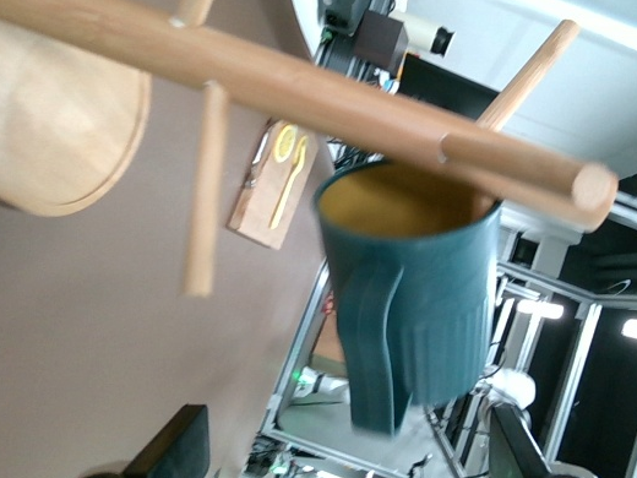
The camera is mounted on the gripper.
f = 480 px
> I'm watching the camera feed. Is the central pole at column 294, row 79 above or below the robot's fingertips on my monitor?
In the frame, the central pole at column 294, row 79 is above the robot's fingertips.
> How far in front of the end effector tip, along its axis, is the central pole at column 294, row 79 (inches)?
The central pole at column 294, row 79: 0.8 inches.
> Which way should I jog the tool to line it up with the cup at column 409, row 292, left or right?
Right, as far as I can tell.
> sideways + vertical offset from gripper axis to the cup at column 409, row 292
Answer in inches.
It's 0.8 inches right and 1.6 inches up in the gripper's frame.
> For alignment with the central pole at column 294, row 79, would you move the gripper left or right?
Left, as far as I can tell.
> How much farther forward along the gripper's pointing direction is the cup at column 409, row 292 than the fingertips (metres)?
Still 0.017 metres.
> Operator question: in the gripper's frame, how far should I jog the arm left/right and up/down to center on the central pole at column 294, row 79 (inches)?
Move 0.9 inches left and 4.7 inches up.
